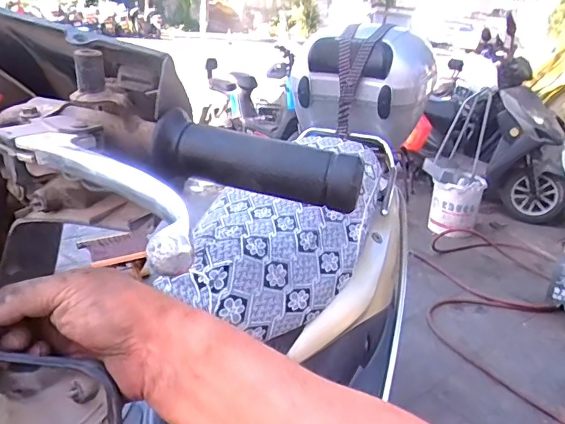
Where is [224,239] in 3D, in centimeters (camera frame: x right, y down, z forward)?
(-9.8, 4.7, 78.9)

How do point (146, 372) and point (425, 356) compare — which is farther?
point (425, 356)

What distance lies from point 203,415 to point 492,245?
2.75 metres

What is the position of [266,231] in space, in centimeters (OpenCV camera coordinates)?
(-2.9, 3.5, 83.7)

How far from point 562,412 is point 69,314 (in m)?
1.80

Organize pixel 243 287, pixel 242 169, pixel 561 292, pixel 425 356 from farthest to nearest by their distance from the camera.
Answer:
pixel 561 292 > pixel 425 356 > pixel 243 287 > pixel 242 169

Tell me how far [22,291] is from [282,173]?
0.619 ft

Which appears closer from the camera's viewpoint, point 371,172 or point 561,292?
point 371,172

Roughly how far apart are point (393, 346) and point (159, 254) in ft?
3.13

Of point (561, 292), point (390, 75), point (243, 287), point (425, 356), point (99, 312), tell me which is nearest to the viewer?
point (99, 312)

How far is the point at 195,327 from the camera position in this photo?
305 mm

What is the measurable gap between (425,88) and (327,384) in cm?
113.8

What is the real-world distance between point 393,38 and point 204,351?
1125 millimetres

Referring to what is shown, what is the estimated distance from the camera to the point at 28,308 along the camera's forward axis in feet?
0.97

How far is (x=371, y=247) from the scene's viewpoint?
3.331 feet

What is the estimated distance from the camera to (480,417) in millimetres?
1534

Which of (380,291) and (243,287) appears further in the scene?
(380,291)

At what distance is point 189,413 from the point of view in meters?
0.30

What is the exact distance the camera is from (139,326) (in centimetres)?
29.6

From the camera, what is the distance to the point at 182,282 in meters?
0.75

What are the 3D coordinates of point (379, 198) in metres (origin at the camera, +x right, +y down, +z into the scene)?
(0.231, -0.031, 1.102)

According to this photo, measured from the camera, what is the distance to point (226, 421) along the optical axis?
0.29 meters

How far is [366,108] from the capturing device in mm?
1219
